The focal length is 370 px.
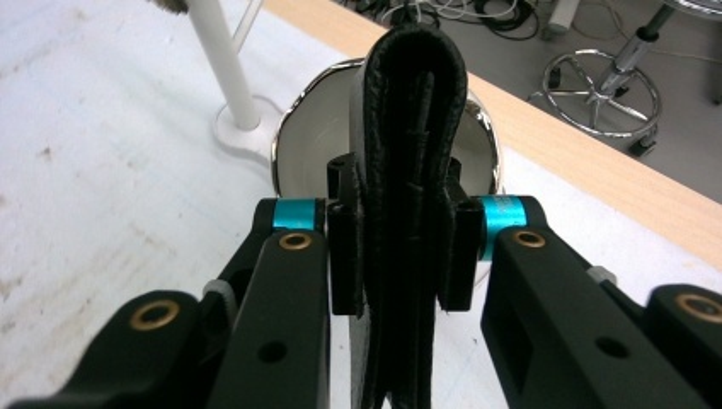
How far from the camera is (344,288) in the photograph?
91 mm

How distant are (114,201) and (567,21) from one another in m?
1.505

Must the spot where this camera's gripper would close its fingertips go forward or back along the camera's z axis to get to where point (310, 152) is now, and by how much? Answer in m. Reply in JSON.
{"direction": "forward", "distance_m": 0.120}

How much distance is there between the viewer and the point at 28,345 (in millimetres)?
244

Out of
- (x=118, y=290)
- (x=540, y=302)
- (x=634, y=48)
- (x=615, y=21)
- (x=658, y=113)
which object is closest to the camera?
(x=540, y=302)

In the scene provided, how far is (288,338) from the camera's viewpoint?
53 millimetres

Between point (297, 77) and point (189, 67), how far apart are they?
10.6 cm

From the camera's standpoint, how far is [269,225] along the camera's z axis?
0.089 meters

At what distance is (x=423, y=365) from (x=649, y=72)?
1.611 meters

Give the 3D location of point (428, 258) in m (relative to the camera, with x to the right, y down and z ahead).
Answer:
(0.017, 0.014, 0.094)

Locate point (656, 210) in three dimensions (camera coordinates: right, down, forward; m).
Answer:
(0.245, 0.005, 0.303)

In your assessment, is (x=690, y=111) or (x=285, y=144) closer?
(x=285, y=144)

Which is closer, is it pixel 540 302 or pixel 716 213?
pixel 540 302

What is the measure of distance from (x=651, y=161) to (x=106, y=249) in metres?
1.373

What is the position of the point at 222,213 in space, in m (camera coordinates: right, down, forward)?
(-0.108, 0.008, 0.288)

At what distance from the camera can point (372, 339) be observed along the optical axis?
0.323 ft

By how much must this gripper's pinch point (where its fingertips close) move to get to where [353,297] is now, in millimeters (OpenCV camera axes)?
(-11, 16, -21)

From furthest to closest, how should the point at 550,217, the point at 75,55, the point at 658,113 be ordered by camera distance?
1. the point at 658,113
2. the point at 75,55
3. the point at 550,217

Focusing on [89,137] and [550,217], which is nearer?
[550,217]

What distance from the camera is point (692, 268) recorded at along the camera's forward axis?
0.274 m

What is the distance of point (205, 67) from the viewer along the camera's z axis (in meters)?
0.358

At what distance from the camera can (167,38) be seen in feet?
1.235

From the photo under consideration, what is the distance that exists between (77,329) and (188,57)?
0.849 ft

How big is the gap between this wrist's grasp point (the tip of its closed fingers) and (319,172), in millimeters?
134

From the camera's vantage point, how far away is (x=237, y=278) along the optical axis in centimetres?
7.8

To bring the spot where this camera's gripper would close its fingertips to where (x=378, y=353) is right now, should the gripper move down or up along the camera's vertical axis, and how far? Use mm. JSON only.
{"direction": "down", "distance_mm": 34}

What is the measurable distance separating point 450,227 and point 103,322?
268 mm
